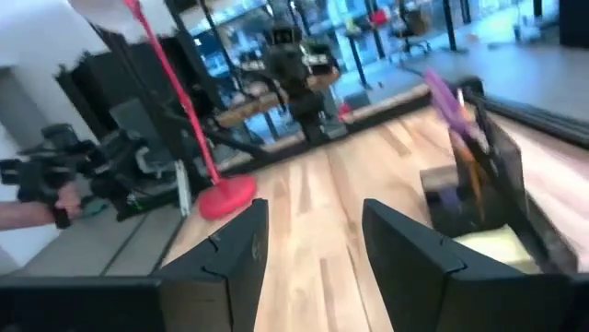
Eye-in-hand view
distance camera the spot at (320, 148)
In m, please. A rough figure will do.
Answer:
0.83 m.
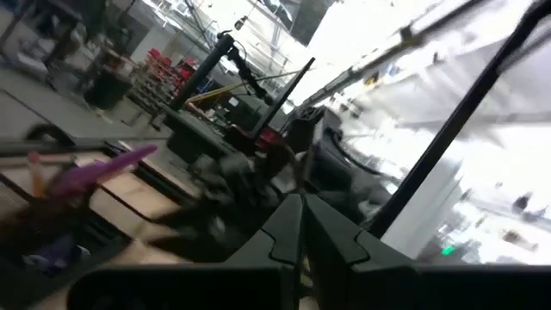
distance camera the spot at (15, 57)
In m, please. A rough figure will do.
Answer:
2.76 m.
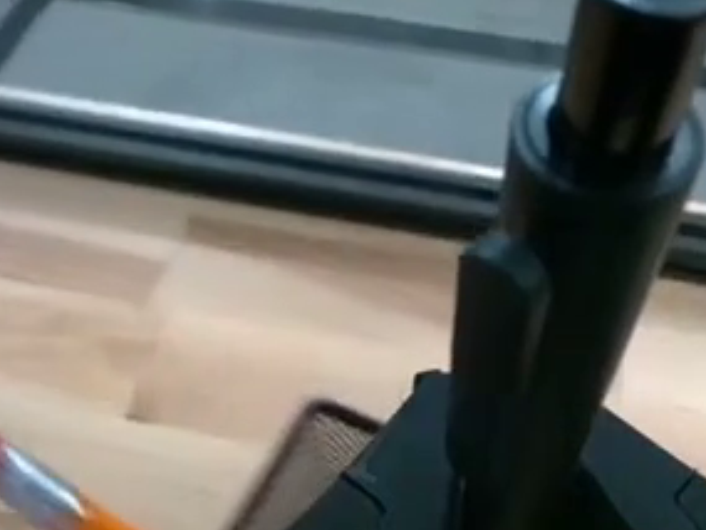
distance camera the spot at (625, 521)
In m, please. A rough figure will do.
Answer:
0.06 m.
